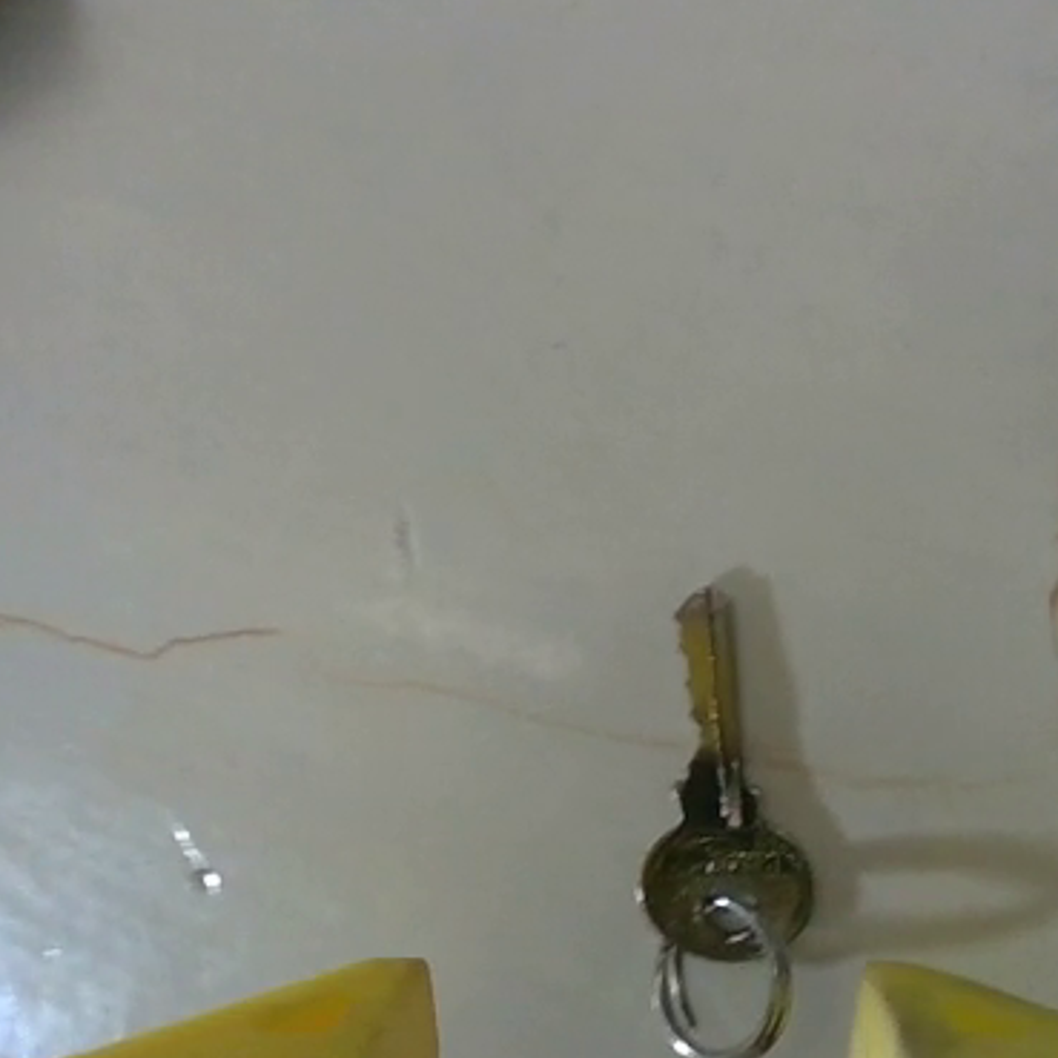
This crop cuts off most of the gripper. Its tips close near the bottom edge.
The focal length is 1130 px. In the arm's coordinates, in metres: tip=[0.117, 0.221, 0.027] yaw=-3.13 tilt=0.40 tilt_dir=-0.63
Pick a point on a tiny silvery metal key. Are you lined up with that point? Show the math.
Tiny silvery metal key: at (729, 887)
Where the gripper would land: (685, 950)
Gap right in the image ≈ 0.004 m
Gap up in the image ≈ 0.007 m
Image right, in the arm's axes = (cos(yaw), sin(yaw)) = (cos(-3.13), sin(-3.13)) = (-1.000, -0.012)
Image up, in the arm's axes = (-sin(yaw), cos(yaw)) = (0.012, -1.000)
Move = gap right × image right + gap up × image up = 0.004 × (-1.000, -0.012) + 0.007 × (0.012, -1.000) = (-0.004, -0.007) m
New position = tip + move = (0.117, 0.221) + (-0.004, -0.007) = (0.113, 0.214) m
Distance to move = √((-0.004)² + (-0.007)²) = 0.008 m
Lined up (within 0.02 m)? 0.008 < 0.02, so yes
